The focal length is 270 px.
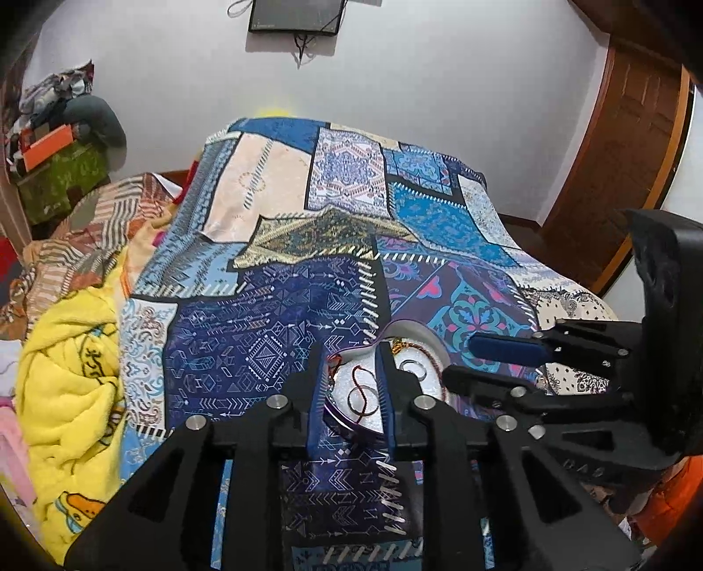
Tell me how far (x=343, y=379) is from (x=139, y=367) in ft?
0.670

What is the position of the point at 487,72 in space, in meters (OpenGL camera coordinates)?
(0.760, 1.181, -1.025)

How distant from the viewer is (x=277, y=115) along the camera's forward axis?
1101 mm

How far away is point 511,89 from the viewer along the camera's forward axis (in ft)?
3.590

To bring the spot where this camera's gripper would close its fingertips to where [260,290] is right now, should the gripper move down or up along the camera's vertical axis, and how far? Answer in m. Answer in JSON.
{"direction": "up", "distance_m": 0.027}

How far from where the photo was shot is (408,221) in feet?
1.657

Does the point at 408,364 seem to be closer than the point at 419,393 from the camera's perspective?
No

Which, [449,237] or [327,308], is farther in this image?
[449,237]

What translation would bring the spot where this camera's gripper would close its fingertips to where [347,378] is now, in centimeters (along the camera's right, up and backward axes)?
(-0.3, -3.1, -4.7)

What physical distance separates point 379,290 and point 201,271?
0.636ft

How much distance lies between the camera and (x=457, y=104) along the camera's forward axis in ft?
3.859

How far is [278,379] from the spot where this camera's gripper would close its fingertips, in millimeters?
84

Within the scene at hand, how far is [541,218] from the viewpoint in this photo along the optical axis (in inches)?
72.99

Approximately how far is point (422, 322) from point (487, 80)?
5.238 feet

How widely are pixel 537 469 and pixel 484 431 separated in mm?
22

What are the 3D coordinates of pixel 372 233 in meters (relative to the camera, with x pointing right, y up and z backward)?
(0.025, 0.062, -0.332)

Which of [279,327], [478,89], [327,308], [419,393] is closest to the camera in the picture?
[419,393]

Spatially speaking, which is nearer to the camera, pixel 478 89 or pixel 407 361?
pixel 407 361

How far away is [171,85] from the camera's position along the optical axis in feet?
2.653

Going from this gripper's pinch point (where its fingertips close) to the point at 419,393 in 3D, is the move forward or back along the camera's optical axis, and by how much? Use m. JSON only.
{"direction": "back", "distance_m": 0.047}

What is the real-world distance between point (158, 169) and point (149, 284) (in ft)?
4.413

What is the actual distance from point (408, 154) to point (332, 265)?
1.785 ft

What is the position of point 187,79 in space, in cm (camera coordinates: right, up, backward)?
(-78.4, 97.0, -82.3)

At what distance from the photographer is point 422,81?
1069 millimetres

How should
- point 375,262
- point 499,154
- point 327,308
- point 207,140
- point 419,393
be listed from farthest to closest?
point 499,154
point 207,140
point 375,262
point 327,308
point 419,393

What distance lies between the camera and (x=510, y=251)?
0.534 m

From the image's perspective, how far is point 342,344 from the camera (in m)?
0.210
